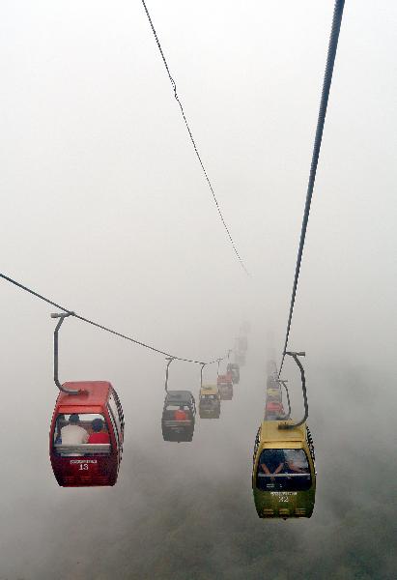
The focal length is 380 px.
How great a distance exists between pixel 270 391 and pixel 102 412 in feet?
118

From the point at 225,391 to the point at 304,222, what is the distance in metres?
36.4

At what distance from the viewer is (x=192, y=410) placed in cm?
2136

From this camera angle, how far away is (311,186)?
438 centimetres

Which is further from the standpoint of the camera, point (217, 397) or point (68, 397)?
point (217, 397)

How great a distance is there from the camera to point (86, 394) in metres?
10.3

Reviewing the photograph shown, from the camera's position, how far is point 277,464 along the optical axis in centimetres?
1138

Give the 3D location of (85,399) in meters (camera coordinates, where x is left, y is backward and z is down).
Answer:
(2.98, -10.12, 2.89)

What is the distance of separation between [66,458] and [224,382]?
103 feet

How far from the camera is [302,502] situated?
1142 cm

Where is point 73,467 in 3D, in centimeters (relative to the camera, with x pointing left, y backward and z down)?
(334, -1029, 475)

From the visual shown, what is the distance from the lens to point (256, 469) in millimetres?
11430

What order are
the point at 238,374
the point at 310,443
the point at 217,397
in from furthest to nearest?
the point at 238,374 → the point at 217,397 → the point at 310,443

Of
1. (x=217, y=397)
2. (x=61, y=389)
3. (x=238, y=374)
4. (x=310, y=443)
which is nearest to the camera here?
(x=61, y=389)

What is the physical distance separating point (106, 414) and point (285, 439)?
5267mm

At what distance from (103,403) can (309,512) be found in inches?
282

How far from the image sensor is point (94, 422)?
35.0 feet

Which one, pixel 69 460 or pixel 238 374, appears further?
pixel 238 374

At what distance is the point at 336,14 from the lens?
2.24 metres

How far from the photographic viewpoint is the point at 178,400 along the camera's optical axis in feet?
70.5

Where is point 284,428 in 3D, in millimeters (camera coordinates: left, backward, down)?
(-2669, -11930, 4303)

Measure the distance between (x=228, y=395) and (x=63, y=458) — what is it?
30689 millimetres

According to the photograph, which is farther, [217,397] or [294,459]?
[217,397]
